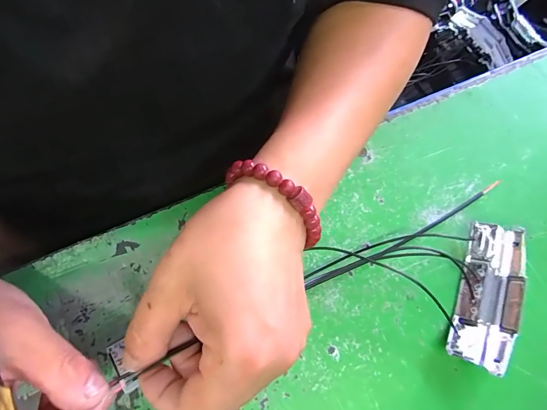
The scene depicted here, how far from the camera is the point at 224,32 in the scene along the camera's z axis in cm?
17.6

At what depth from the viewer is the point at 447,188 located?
0.968 feet

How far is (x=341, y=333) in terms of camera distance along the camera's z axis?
0.832ft

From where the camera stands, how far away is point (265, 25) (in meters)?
0.183

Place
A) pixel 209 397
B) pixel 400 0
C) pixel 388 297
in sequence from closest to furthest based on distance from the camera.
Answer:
pixel 209 397 < pixel 400 0 < pixel 388 297

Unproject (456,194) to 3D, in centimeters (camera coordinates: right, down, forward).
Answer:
(14.2, -0.8, 29.4)

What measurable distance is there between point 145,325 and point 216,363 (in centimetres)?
4.1

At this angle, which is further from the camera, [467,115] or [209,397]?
[467,115]

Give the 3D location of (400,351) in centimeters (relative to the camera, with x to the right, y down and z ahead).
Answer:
(8.6, 10.0, 25.4)

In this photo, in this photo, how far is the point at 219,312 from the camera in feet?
0.490

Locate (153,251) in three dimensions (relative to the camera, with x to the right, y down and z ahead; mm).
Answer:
(-89, 35, 262)

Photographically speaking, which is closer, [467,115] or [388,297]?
[388,297]

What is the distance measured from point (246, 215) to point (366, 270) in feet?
0.445

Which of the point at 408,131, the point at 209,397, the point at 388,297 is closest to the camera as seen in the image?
the point at 209,397

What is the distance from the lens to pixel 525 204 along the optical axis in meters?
0.299

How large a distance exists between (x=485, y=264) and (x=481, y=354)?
63 mm

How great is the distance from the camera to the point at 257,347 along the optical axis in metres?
0.146

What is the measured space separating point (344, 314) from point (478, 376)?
0.308 ft

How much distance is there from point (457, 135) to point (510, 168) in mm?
49

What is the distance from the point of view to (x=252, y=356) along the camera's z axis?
0.476ft

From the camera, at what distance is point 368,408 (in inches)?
9.51

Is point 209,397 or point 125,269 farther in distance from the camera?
point 125,269

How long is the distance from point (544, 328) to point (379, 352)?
117mm
